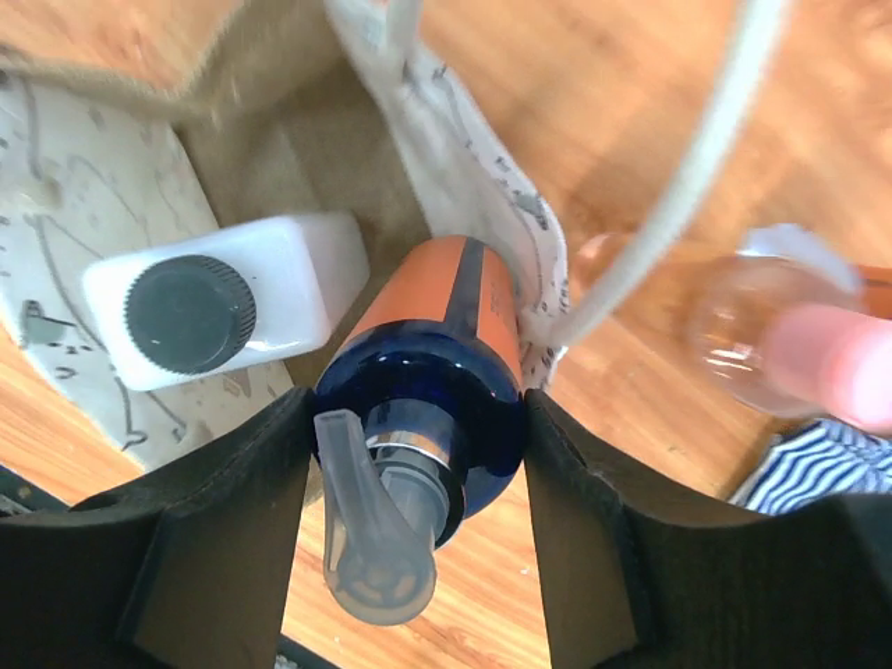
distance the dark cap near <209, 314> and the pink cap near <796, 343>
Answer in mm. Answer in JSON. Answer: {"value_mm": 175}
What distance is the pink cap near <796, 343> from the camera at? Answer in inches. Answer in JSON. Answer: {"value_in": 6.3}
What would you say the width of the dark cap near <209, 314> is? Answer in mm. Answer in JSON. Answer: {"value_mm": 37}
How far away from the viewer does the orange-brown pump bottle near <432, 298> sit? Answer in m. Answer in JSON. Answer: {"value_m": 0.166}
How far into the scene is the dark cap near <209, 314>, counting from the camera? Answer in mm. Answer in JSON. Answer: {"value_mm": 160}
